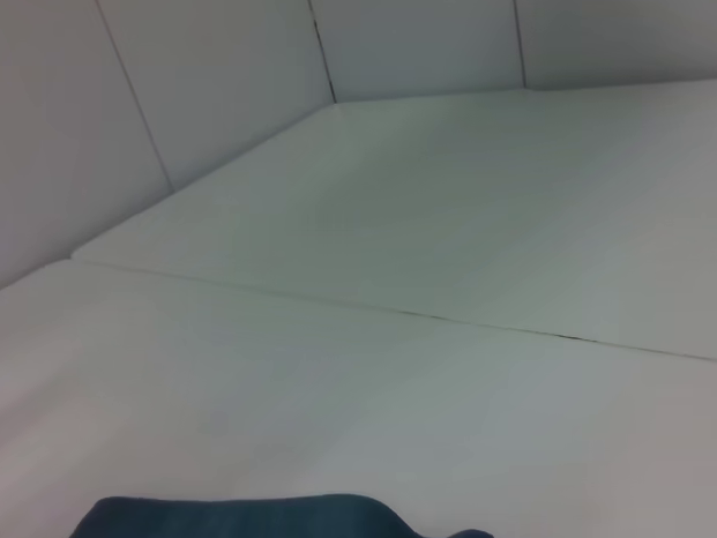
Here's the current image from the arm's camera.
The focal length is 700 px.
I want to know how far the blue shirt @ (279, 520) is from the camera. (in millimeters)
Answer:
~406mm
I want to know how far the spot at (225, 51) is from the camera. (in millimeters)
Answer:
~1134mm
I want to know how far the spot at (416, 140) is from the camera. (in millimeters)
Answer:
~1003mm
I want to know how far the spot at (45, 383) is from the camera. (in millimeters)
Answer:
~639mm
I want to know how far the spot at (221, 435) is from the camera. (in millimeters)
Answer:
~495mm
I want to know how far the spot at (632, 16) is from the camera. (in millimeters)
Answer:
~941mm
